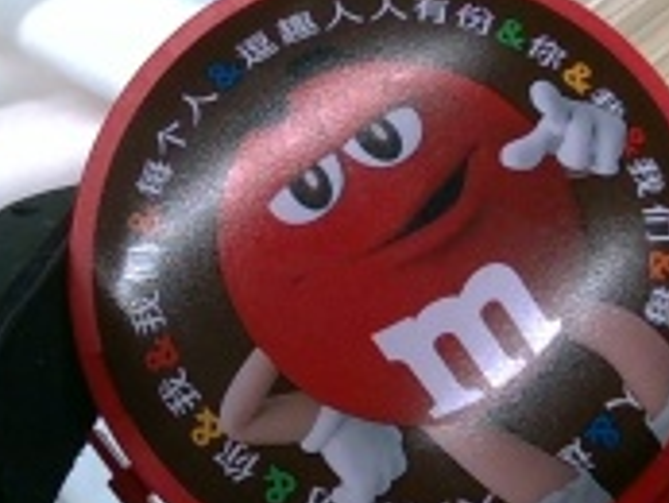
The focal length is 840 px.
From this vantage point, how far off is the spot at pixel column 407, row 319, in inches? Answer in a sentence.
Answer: In camera coordinates, the spot at pixel column 407, row 319 has a depth of 3in.
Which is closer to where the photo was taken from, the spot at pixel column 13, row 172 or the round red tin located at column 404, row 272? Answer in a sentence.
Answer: Looking at the spot at pixel column 13, row 172 and the round red tin located at column 404, row 272, what sits nearer the lens is the round red tin located at column 404, row 272.
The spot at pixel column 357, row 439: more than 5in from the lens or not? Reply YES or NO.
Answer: NO
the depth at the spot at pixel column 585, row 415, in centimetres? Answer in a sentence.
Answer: The spot at pixel column 585, row 415 is at a depth of 7cm.
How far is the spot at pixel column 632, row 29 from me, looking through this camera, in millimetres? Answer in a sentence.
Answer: The distance from the camera to the spot at pixel column 632, row 29 is 316mm.
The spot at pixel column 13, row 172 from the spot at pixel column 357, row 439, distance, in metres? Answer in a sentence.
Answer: The 3D distance between the spot at pixel column 13, row 172 and the spot at pixel column 357, row 439 comes to 0.25m.
